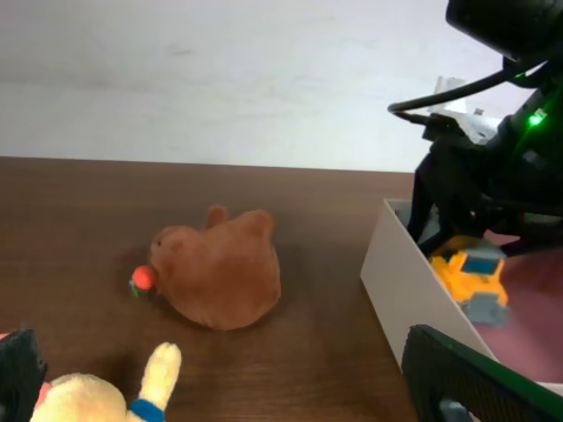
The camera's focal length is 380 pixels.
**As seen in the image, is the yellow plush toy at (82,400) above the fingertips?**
No.

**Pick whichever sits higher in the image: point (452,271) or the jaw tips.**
In the image, point (452,271) appears higher than the jaw tips.

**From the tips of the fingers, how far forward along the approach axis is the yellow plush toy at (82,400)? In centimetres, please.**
The yellow plush toy at (82,400) is 6.4 centimetres ahead.

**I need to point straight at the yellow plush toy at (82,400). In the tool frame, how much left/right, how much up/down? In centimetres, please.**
The alignment correction needed for the yellow plush toy at (82,400) in the tool frame is 7.4 centimetres left and 10.3 centimetres down.

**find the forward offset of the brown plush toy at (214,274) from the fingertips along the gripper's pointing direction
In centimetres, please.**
17.5 centimetres more.

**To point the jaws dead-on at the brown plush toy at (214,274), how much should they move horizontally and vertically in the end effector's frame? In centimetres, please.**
To center the brown plush toy at (214,274) on the tool axis, the gripper moves 0.9 centimetres left and 10.2 centimetres down.

